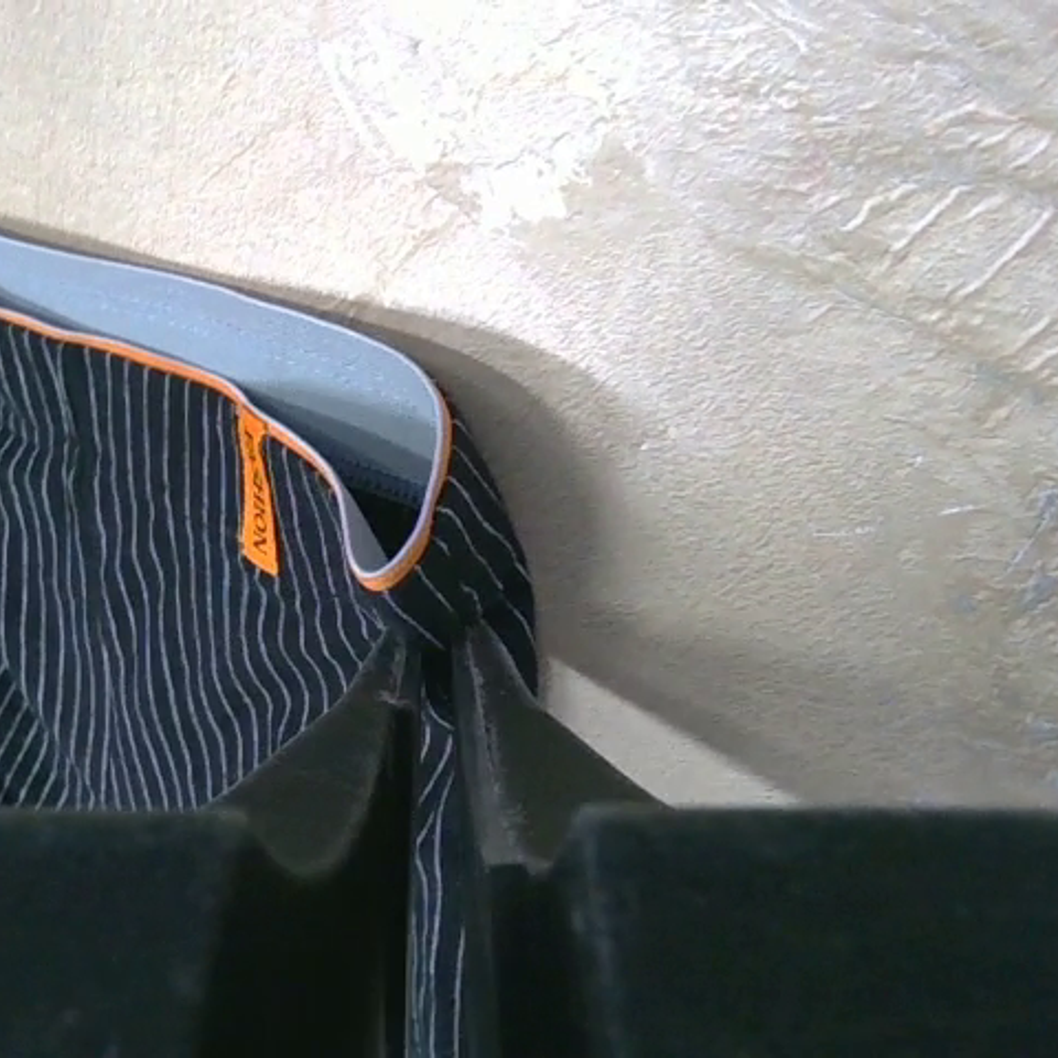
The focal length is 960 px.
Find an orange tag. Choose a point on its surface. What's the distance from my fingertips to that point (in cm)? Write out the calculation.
Where the fingertips would meet: at (437, 643), depth ≈ 15.0 cm
Orange tag: at (252, 430), depth ≈ 16.9 cm
Ahead = object depth - fingertip depth = 16.9 - 15.0 = 1.9 cm
Right of the fingertips ≈ -3.3 cm
Down from the fingertips ≈ -3.5 cm
Straight-line distance = √(ahead² + right² + down²) = √(1.9² + (-3.3)² + (-3.5)²) = 5.2 cm
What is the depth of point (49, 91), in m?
0.175
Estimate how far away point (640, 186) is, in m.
0.122
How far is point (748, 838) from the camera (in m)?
0.034
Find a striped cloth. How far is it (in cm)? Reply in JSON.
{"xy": [36, 605], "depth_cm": 23.2}
